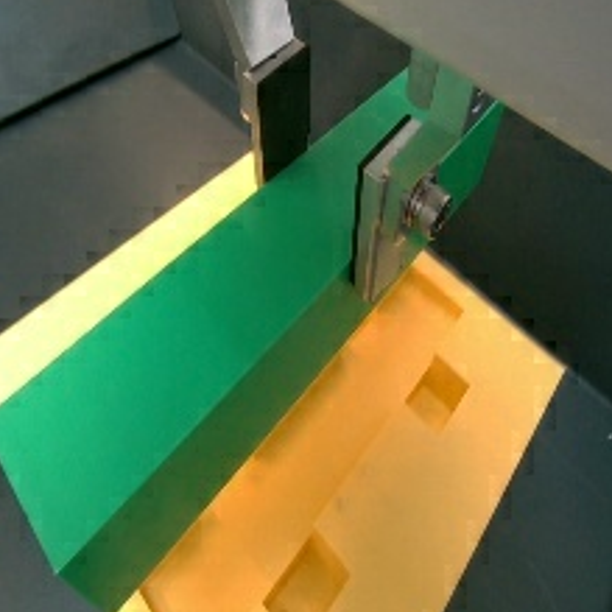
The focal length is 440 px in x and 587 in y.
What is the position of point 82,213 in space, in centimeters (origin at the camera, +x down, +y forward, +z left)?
(-5.7, 35.4, 18.3)

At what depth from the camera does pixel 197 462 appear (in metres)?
0.111

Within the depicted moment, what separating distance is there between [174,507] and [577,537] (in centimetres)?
25.0

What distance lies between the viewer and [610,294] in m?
0.281

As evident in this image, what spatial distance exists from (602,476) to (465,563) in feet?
0.474

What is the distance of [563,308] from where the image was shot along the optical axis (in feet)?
0.999

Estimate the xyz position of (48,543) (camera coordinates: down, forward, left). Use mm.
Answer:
(37, 89, 54)

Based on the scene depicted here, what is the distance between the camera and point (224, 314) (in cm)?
12.1

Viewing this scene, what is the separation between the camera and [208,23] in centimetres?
46.0

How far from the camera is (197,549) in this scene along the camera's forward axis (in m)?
0.195

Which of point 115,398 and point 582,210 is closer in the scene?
point 115,398

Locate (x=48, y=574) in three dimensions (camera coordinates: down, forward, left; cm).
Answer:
(10.6, 22.5, 13.6)

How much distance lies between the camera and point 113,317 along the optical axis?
11.8cm

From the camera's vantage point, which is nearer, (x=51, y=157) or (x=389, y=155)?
(x=389, y=155)

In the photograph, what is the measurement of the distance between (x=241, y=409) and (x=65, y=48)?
43.7cm

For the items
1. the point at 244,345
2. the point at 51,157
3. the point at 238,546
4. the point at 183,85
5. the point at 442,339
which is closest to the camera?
the point at 244,345

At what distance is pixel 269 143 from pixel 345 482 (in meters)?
0.125

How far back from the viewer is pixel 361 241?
0.398 feet

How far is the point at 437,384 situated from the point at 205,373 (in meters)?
0.179

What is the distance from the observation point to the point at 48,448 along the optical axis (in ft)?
0.324

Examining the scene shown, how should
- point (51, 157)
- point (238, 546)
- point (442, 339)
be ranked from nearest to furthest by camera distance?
point (238, 546), point (442, 339), point (51, 157)

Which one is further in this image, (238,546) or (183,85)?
(183,85)

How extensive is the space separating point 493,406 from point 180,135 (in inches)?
12.92
